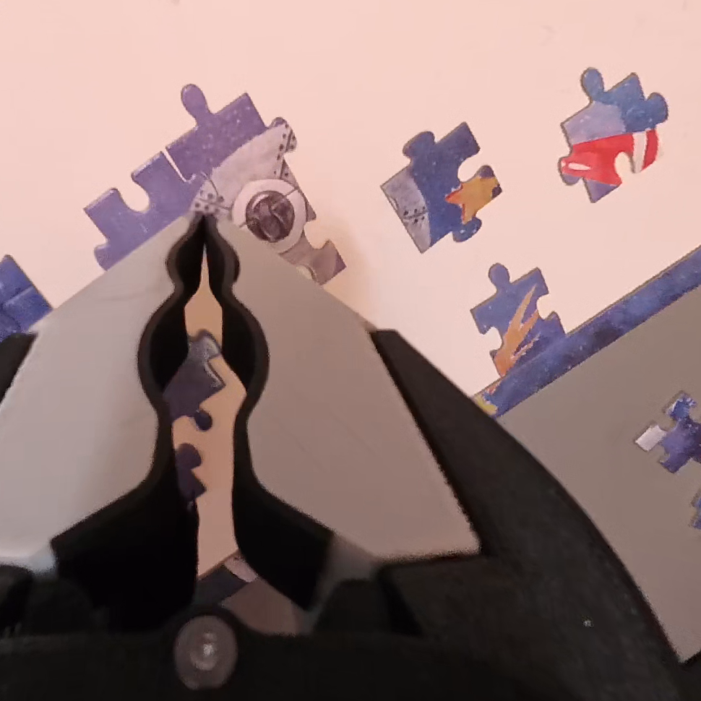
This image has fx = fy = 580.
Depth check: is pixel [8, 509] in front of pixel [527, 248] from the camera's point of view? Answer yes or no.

Yes.

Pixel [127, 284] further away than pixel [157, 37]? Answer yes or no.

No.

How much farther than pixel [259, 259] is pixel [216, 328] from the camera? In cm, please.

6.4

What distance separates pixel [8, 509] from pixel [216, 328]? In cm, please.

11.6

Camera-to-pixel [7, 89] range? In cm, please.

12.3

